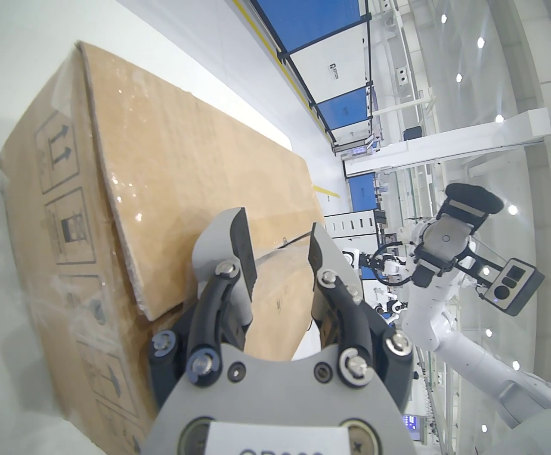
Looking at this photo, is the surface at (86, 355) or the surface at (455, 73) farther from where the picture was taken?
=> the surface at (455, 73)
Work out which of the surface at (389, 157) and the surface at (282, 41) is closer to the camera.
=> the surface at (282, 41)
What depth does the camera see the surface at (166, 172) at, in feet?
=> about 0.3 feet
Work out how far the surface at (168, 231) is from the camera's viewpoint. [feet]
=> about 0.3 feet
